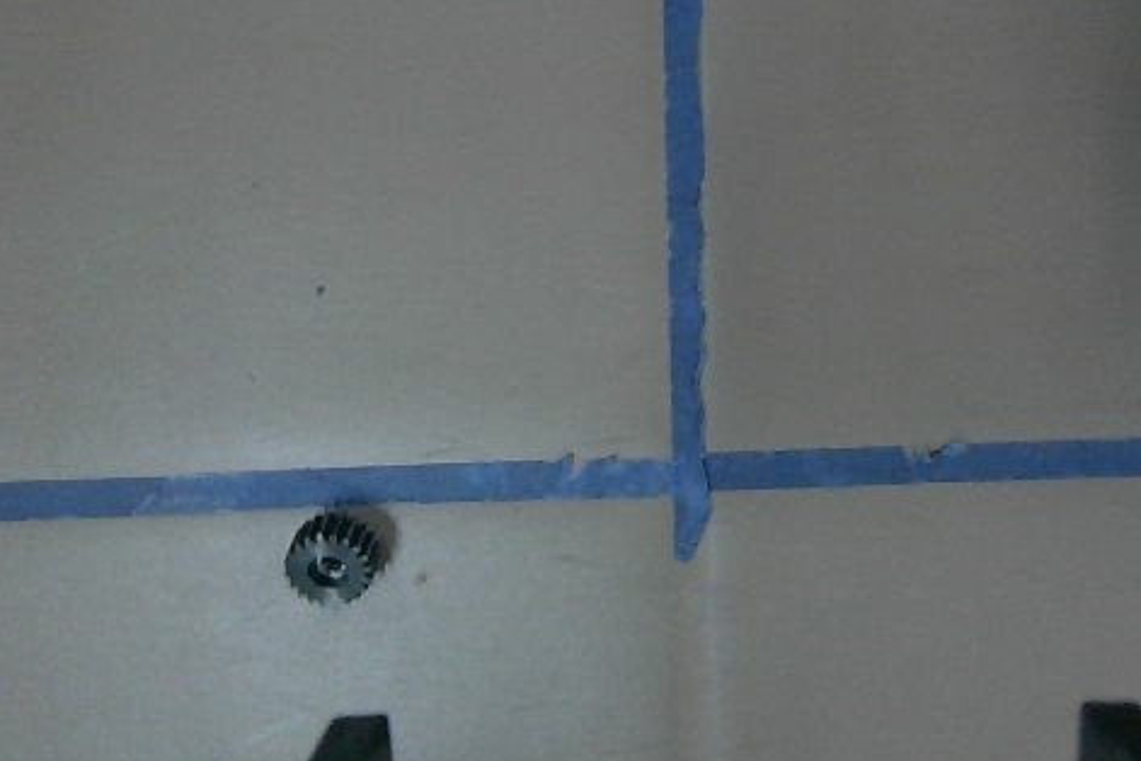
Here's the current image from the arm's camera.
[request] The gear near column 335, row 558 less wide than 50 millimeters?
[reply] Yes
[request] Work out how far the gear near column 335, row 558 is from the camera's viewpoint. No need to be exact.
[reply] Approx. 13 inches
